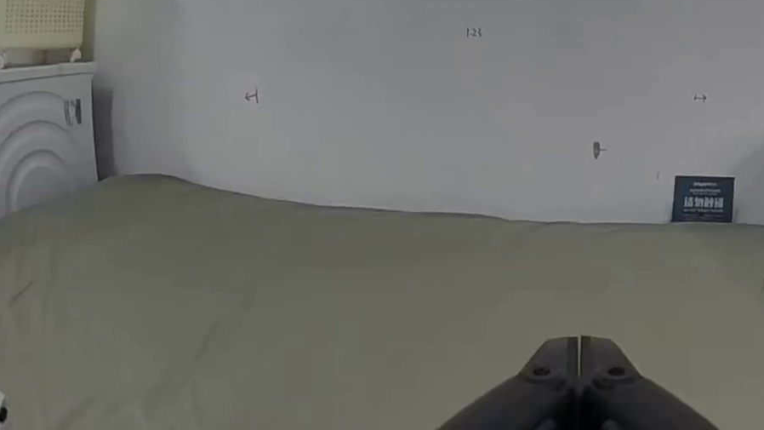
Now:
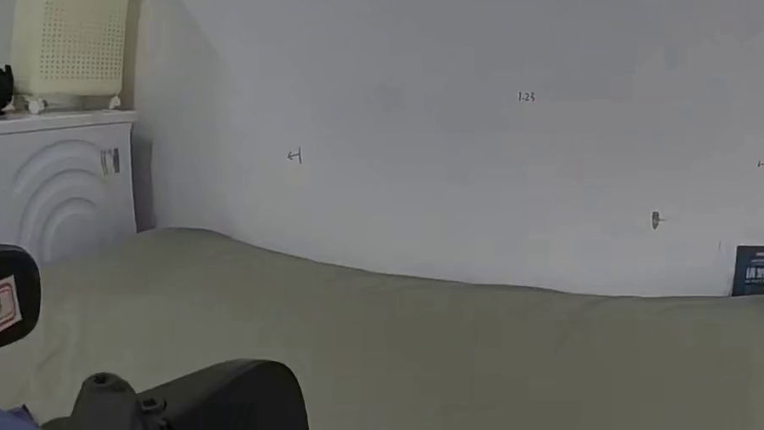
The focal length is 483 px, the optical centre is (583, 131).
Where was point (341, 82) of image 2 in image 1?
[296, 22]
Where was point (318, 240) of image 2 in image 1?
[274, 178]
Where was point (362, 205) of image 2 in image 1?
[317, 141]
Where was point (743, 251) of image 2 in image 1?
[680, 181]
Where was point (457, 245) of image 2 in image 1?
[407, 177]
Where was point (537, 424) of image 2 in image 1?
[482, 322]
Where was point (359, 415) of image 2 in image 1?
[316, 319]
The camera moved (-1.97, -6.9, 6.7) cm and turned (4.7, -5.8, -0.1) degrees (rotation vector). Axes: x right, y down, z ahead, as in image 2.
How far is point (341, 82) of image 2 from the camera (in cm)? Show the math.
Same point in image 1: (296, 22)
Lens distortion: too large to triangulate
Depth ≈ 116.0 cm
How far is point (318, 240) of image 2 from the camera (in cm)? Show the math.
Same point in image 1: (274, 178)
Lens distortion: too large to triangulate
Depth ≈ 117.5 cm
